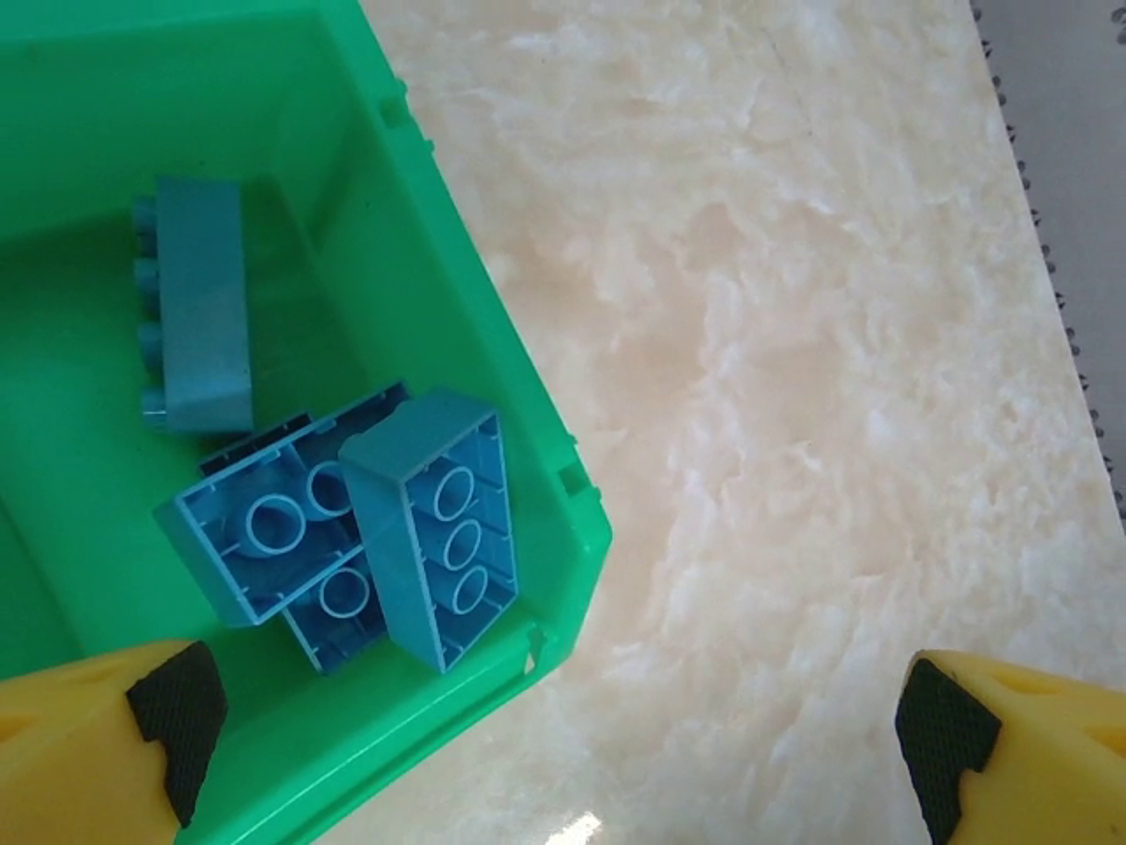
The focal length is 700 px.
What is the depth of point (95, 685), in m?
0.076
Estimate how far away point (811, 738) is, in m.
0.285
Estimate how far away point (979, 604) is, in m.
0.346
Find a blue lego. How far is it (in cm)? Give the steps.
Pixel: (189, 271)
Opposite edges: (184, 180), (198, 432)
Span in the image = sqrt((198 - 184)**2 + (432 - 180)**2) = 252 px
Physical span ~ 6.1 cm
Depth = focal length * physical span / span in the image = 700 * 6.1 / 252 = 16.9 cm
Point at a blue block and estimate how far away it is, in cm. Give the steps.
Pixel: (424, 474)
Opposite edges: (366, 551), (509, 513)
Span in the image = sqrt((509 - 366)**2 + (551 - 513)**2) = 148 px
Physical span ~ 3.4 cm
Depth = focal length * physical span / span in the image = 700 * 3.4 / 148 = 16.1 cm
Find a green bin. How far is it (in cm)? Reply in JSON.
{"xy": [275, 95], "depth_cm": 17.2}
